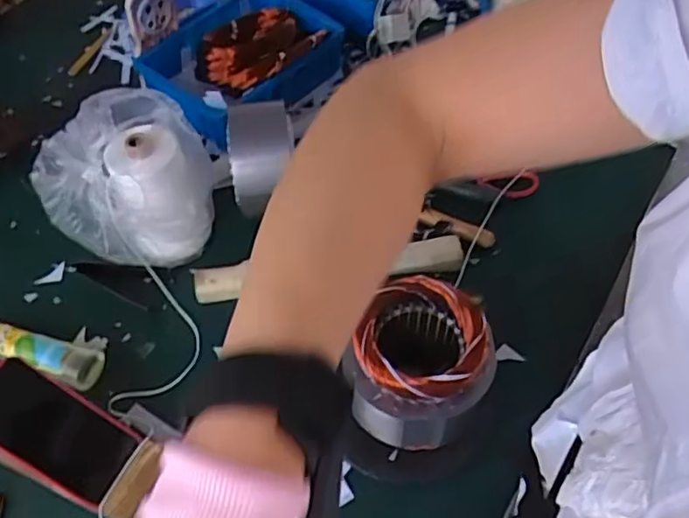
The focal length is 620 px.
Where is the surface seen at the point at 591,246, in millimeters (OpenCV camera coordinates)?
(320, -16, 806)

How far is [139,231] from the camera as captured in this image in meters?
0.74

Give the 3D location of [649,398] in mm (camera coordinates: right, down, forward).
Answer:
(137, 63, 279)

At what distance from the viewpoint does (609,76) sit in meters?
0.26

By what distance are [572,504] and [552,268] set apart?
1.392 ft

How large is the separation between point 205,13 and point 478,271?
0.63 m

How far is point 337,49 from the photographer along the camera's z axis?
100.2 cm

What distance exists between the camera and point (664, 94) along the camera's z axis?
0.823 feet

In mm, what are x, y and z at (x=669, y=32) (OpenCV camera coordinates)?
(126, -88, 241)

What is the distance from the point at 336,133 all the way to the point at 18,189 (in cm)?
67.9

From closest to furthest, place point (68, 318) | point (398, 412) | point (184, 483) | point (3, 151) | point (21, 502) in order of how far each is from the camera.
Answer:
1. point (184, 483)
2. point (398, 412)
3. point (21, 502)
4. point (68, 318)
5. point (3, 151)

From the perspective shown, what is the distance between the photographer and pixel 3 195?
0.83m

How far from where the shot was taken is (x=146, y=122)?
0.72 meters

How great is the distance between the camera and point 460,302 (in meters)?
0.60

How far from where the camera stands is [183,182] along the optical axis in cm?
75.7

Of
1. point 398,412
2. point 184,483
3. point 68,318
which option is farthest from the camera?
point 68,318

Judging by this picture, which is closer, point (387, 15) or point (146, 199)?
point (146, 199)

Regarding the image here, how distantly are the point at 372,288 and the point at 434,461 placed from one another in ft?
1.39

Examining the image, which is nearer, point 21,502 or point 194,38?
point 21,502

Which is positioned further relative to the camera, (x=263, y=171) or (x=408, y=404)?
(x=263, y=171)

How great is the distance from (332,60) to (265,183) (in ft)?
1.10

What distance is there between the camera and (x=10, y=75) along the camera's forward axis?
1001 millimetres

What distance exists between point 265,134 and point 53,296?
13.20 inches
